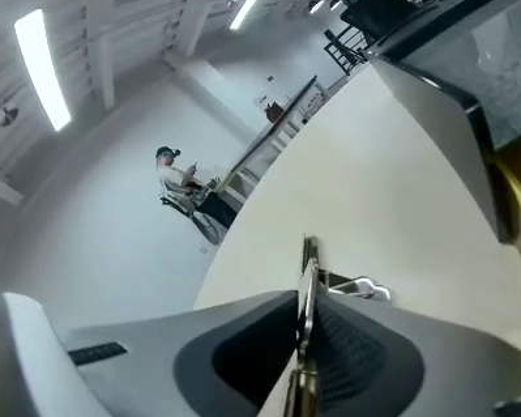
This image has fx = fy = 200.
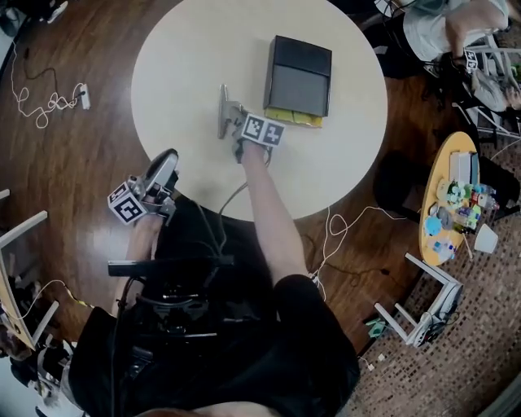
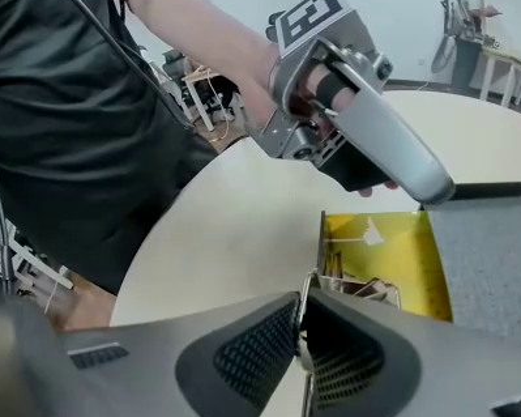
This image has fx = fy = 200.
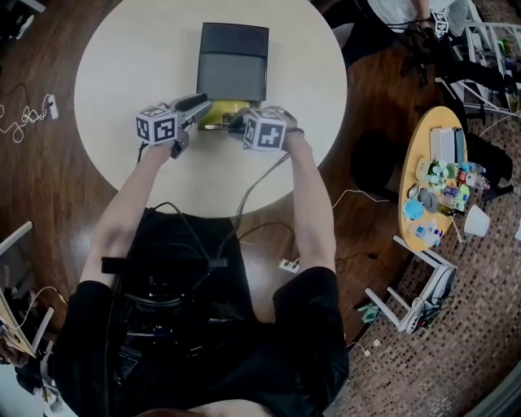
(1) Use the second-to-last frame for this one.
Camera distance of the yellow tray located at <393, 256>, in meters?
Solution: 0.17 meters.
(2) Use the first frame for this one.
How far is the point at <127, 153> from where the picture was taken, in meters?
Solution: 2.50 meters.
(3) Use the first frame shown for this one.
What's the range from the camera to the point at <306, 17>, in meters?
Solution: 3.37 meters.
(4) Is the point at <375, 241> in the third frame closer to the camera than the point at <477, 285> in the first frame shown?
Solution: No.
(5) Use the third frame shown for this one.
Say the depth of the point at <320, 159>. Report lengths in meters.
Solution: 0.18 meters.
